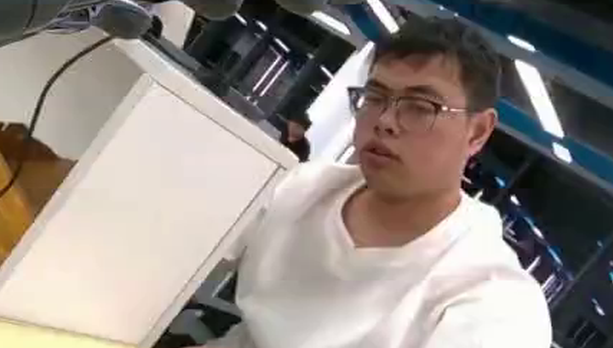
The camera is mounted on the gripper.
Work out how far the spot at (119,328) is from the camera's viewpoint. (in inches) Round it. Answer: That's 23 in.
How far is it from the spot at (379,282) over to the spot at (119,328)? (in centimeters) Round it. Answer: Straight line: 35 cm.
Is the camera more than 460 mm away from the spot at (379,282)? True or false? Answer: true
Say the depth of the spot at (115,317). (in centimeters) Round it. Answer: Depth: 58 cm.
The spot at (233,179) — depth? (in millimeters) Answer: It's roughly 580 mm from the lens.
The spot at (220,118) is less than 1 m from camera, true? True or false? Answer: true
